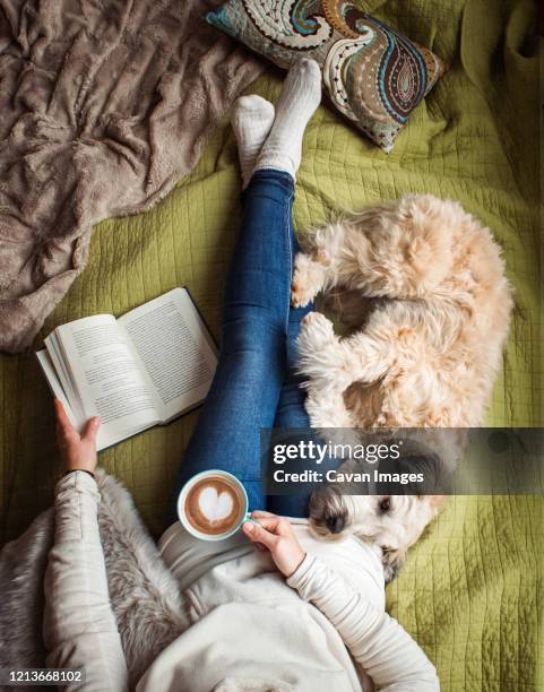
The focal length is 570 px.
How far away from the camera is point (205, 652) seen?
0.86m

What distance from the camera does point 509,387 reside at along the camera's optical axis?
131cm

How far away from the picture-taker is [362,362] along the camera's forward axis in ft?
4.07

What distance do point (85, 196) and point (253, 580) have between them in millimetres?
952

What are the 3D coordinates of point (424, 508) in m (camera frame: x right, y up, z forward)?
(0.30, -0.32, 1.11)

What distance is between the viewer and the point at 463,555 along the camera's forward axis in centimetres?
116

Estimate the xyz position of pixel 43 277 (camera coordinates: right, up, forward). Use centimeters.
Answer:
(-53, 16, 133)

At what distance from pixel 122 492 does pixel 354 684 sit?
1.81 ft

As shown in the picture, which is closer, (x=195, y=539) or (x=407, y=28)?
(x=195, y=539)

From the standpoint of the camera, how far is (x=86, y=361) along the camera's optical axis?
1.21 metres

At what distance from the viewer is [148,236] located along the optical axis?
1.38 m

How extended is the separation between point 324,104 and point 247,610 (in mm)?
1258

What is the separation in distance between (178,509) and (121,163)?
892 millimetres

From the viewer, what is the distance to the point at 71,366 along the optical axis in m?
1.21

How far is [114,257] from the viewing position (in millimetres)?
1376

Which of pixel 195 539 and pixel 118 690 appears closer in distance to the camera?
pixel 118 690

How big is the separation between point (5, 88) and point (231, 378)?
1042 millimetres

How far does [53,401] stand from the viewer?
1.23 m

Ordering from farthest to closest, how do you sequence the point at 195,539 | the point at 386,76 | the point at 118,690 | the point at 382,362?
the point at 386,76, the point at 382,362, the point at 195,539, the point at 118,690

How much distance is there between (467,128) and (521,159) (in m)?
0.17

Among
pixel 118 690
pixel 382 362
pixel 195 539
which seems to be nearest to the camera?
pixel 118 690

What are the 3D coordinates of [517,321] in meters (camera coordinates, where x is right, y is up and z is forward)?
(0.58, 0.06, 1.35)
